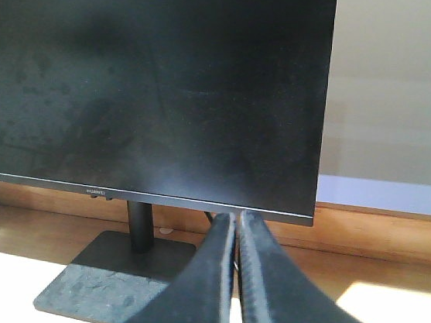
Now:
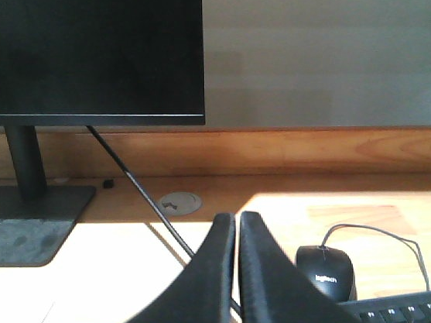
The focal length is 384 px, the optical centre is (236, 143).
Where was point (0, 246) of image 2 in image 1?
[111, 304]
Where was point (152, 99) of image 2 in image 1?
[262, 193]
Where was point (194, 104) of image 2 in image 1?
[305, 205]
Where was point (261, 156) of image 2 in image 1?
[363, 238]
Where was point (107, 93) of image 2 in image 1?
[221, 184]
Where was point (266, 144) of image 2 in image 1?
[370, 227]
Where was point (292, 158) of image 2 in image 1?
[397, 245]
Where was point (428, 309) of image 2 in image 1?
out of view
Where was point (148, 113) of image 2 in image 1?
[258, 204]
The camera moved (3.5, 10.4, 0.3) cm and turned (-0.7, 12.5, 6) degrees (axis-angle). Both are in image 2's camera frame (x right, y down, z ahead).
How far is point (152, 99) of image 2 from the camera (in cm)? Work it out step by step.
In image 1: (262, 193)
Lens distortion: small
Corrected for the turn = (262, 193) rotated by (0.7, -12.5, -6) degrees = (183, 190)
Parallax in y = 190 − 99 = 91 px
Pixels from centre = 190 − 143 = 47 px
Depth = (focal length × move down − pixels from centre × move ahead) / parallax = (384 × 10.4 − 47 × 0.3) / 91 = (3993.6 − 14.1) / 91 = 3979.5 / 91 = 43.7 cm
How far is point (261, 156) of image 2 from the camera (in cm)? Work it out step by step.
In image 1: (363, 238)
Lens distortion: small
Corrected for the turn = (363, 238) rotated by (0.7, -12.5, -6) degrees = (283, 220)
Parallax in y = 220 − 156 = 64 px
Pixels from centre = 220 − 143 = 77 px
Depth = (focal length × move down − pixels from centre × move ahead) / parallax = (384 × 10.4 − 77 × 0.3) / 64 = (3993.6 − 23.1) / 64 = 3970.5 / 64 = 62.0 cm
